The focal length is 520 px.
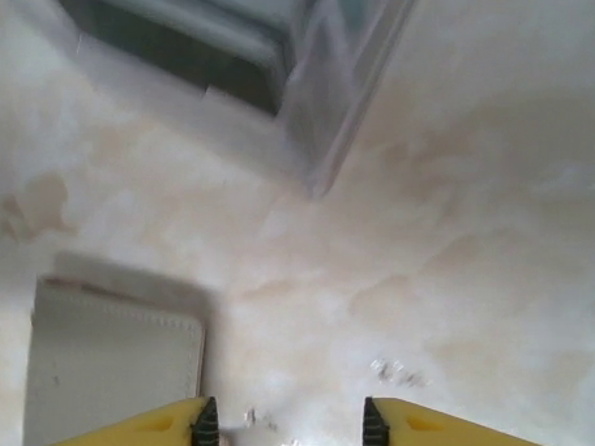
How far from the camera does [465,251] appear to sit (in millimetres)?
151

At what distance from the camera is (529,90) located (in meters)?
0.143

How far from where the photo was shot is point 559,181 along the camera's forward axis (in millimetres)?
141

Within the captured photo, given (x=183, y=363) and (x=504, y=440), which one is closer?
(x=504, y=440)

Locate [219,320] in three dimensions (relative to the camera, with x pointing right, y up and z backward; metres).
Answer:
(-0.028, -0.035, -0.184)

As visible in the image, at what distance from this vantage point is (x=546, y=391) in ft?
0.473

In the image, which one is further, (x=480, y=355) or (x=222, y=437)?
(x=222, y=437)

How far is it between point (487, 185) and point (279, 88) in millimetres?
69

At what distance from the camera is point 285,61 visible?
4.53 inches

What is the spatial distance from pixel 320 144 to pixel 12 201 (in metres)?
0.147

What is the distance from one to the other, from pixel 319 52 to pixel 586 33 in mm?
73

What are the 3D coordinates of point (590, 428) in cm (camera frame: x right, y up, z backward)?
(8.0, -5.6, -14.0)

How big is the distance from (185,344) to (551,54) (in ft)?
0.468

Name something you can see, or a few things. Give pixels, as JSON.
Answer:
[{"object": "clear box", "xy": [328, 107]}]

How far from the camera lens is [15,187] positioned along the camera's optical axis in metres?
0.222

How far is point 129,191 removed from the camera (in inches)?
7.78

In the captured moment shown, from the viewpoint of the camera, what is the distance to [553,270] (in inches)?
5.60

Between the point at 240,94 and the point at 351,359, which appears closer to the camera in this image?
the point at 240,94
